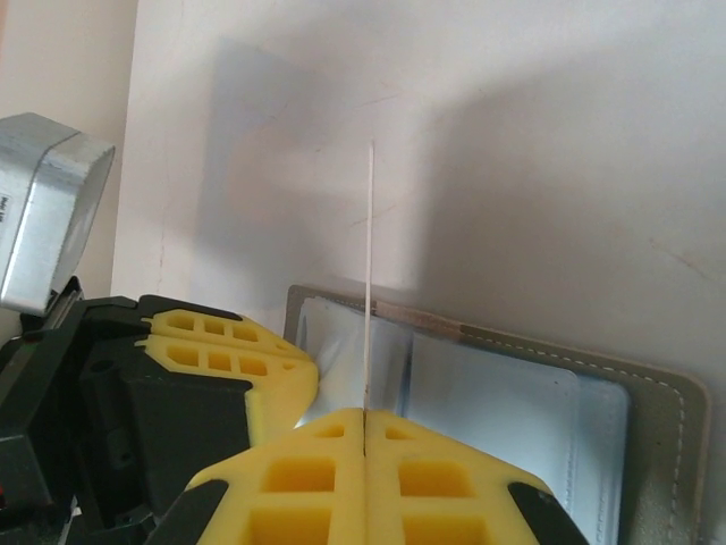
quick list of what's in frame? yellow and black grippers, thin flat item seen edge-on, stitched holder with clear sleeves, silver device, pale surface
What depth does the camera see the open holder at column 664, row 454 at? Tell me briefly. Somewhere near 0.091 m.
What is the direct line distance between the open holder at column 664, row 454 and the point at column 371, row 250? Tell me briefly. Estimated: 0.107 m.
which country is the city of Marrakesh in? Morocco
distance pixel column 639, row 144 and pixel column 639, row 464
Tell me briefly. Roughly 0.070 m.
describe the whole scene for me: A yellow gripper holds a thin, flat item seen edge-on above a pale, scuffed surface. An open holder with clear plastic sleeves and a stitched brownish-grey border lies below it. Another yellow and black gripper with a silver device mounted near it comes in from the left, and soft shadows fall across the surface.
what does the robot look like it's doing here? It seems to be handling a thin, card-like item over an open holder with clear sleeves, maybe to insert it or after taking it out.
